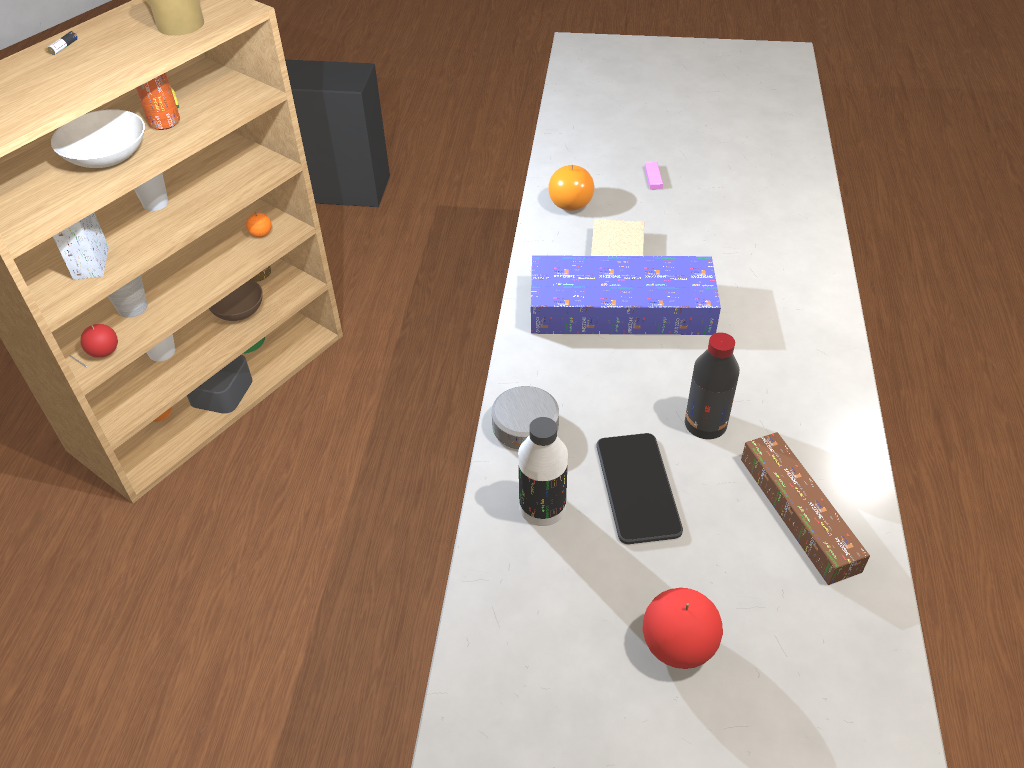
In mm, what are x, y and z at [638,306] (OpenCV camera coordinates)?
(172, -105, 1283)

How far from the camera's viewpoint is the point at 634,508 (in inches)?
43.73

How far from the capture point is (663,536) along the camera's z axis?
3.557 feet

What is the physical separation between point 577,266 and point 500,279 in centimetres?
143.3

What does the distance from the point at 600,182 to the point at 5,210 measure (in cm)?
112.5

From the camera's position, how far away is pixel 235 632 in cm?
200.5

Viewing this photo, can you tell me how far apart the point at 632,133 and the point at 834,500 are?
2.668ft

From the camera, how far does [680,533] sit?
3.566ft

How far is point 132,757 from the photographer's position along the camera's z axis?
1.828 m

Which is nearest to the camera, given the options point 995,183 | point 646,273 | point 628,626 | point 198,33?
point 628,626

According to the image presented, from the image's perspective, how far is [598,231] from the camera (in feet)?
4.721

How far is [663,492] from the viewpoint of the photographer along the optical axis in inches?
44.31

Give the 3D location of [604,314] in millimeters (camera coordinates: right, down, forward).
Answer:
(127, -95, 1294)

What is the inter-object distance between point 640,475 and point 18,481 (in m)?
1.778

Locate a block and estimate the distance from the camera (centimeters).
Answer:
[653, 175], 155.9 centimeters

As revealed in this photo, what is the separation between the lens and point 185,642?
199.1 cm

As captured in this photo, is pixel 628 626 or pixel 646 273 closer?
pixel 628 626

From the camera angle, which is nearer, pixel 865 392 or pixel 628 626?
pixel 628 626

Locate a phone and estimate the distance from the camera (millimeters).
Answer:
(638,489), 1129 millimeters
